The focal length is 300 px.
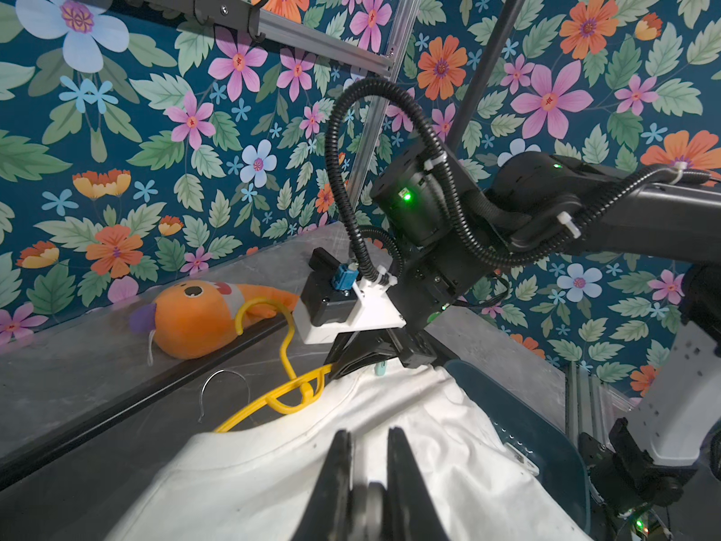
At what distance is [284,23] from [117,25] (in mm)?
210

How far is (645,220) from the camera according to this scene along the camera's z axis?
219 mm

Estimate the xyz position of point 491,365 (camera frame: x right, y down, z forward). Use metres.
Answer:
(0.292, 0.198, 0.658)

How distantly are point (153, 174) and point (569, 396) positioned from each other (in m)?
0.883

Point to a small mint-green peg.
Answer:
(381, 370)

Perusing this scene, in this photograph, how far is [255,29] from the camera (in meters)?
0.418

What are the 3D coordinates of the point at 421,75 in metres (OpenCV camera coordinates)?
(0.147, -0.439, 0.726)

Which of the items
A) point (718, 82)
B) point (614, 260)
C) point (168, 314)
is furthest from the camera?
point (614, 260)

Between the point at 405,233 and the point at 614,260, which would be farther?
the point at 614,260

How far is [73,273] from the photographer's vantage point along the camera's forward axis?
430mm

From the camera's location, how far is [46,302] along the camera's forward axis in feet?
1.377

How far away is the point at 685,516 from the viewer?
1.639 ft

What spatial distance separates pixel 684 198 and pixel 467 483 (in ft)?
0.990

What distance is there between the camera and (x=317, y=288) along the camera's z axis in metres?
0.218

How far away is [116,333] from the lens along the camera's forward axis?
0.453m

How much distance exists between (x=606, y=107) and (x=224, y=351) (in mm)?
785

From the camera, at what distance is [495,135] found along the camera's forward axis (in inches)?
26.57

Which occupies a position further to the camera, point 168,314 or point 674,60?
point 674,60
